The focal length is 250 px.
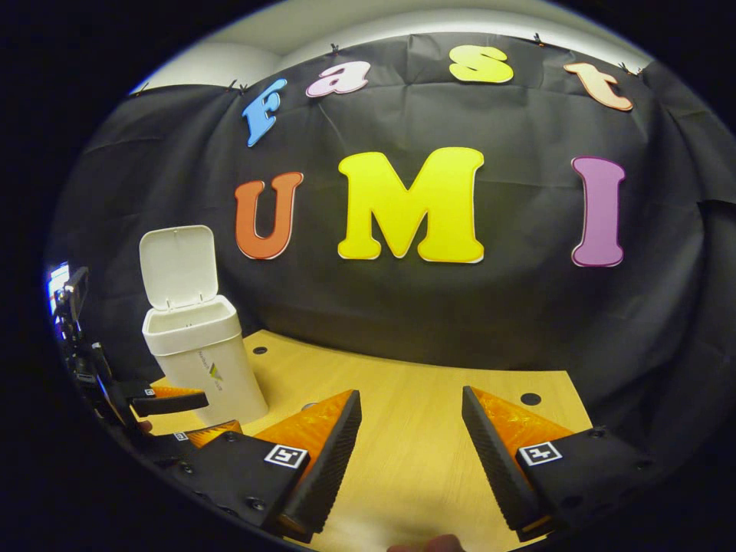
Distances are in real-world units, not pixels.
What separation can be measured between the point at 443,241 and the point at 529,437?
1.599ft

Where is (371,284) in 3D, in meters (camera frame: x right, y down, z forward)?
(0.008, 0.025, 0.615)

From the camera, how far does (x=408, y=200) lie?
0.529 meters

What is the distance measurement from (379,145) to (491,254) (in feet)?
1.335

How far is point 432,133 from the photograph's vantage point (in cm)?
48.0

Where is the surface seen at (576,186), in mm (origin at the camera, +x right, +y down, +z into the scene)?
(434, -232, 354)

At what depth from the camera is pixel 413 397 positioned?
50.9cm

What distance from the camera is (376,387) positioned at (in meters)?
0.561

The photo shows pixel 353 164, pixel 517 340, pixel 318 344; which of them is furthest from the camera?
pixel 318 344

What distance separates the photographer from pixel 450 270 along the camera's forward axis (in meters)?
0.522

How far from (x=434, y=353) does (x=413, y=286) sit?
22.6 cm

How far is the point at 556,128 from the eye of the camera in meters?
0.350

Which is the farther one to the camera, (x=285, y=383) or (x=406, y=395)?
(x=285, y=383)

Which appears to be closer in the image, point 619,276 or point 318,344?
point 619,276

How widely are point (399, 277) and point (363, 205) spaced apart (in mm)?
216

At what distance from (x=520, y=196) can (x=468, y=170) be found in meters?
0.132

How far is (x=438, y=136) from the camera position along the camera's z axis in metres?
0.475

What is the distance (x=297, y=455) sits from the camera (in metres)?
0.068

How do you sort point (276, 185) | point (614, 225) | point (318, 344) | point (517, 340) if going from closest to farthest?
point (614, 225) → point (517, 340) → point (276, 185) → point (318, 344)

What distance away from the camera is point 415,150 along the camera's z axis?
50.3cm

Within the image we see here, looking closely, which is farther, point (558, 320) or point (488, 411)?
point (558, 320)

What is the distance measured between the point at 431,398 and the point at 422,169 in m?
0.606

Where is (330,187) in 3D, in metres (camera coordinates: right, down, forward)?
(-0.109, -0.266, 0.614)
